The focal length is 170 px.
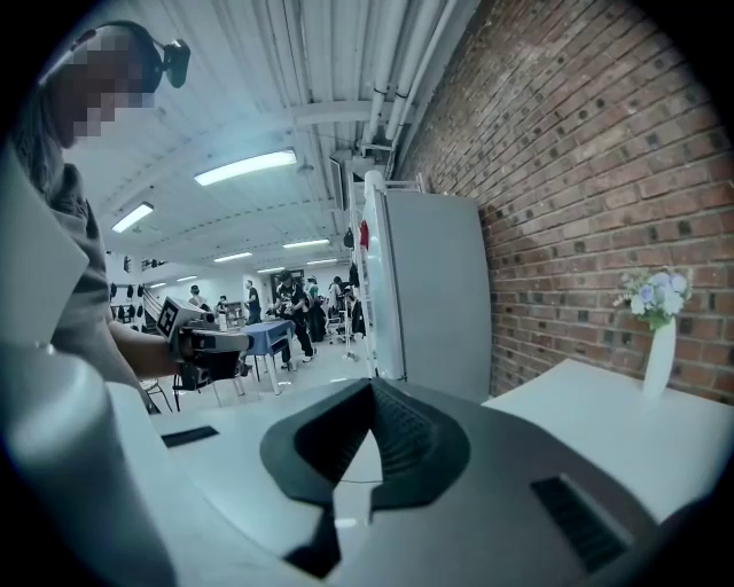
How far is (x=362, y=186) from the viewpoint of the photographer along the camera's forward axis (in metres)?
1.222

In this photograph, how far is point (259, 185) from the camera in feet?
7.095

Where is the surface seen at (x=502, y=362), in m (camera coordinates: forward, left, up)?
(0.746, -0.704, -0.365)

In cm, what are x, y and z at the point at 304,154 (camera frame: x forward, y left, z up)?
(175.3, 81.5, 175.3)

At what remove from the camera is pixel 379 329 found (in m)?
0.925

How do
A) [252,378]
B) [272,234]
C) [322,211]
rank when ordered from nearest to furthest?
[252,378] < [322,211] < [272,234]

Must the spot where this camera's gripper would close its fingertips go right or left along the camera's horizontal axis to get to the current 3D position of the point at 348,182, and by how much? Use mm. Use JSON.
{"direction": "left", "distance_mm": 291}

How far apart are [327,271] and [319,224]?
3.473 feet

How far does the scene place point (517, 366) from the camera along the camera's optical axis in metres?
0.646

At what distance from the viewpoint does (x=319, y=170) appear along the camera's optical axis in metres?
2.131

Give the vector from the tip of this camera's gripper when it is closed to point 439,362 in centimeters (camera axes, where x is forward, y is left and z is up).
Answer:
(61.5, -32.5, -26.0)

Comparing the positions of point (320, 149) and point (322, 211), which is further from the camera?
point (322, 211)

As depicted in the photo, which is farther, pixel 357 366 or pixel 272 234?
pixel 272 234

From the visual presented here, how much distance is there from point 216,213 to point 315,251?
88.34 inches

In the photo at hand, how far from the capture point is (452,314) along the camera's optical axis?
72.7 cm

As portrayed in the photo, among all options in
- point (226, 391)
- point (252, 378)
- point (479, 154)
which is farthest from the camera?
point (252, 378)

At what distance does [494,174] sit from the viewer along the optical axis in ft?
2.079

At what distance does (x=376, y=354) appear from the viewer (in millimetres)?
1105

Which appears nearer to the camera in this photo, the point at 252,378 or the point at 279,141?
the point at 279,141

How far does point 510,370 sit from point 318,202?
3.580 meters

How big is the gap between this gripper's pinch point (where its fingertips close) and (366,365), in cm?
248.4

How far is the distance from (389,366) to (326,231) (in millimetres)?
3602

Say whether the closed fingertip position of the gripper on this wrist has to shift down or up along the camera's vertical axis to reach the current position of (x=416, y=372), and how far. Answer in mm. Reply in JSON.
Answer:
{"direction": "down", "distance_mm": 291}

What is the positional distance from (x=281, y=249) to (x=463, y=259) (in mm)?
3987

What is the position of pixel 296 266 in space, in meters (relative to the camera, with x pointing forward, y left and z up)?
(3.740, 1.659, 0.618)

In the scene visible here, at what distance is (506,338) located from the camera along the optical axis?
725 mm

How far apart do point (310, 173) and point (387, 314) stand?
1.896 meters
